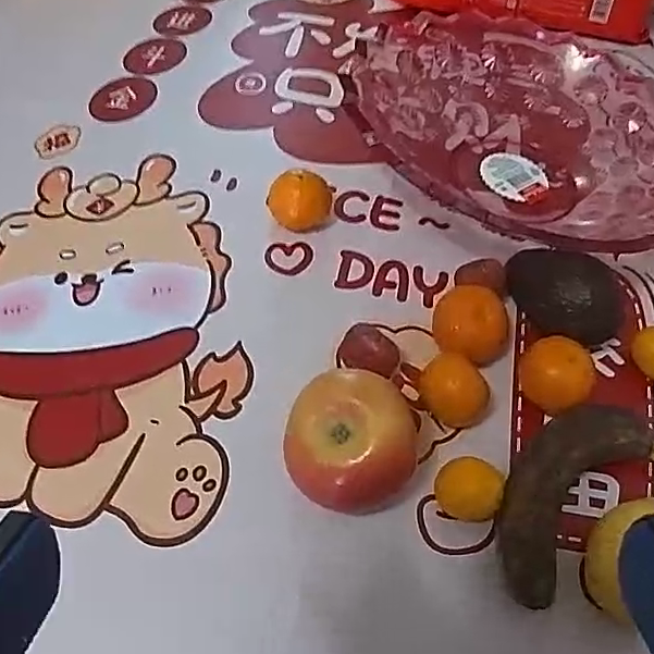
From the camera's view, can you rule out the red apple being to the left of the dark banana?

no

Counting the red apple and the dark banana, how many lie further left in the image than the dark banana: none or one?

one

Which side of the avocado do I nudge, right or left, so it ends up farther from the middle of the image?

left

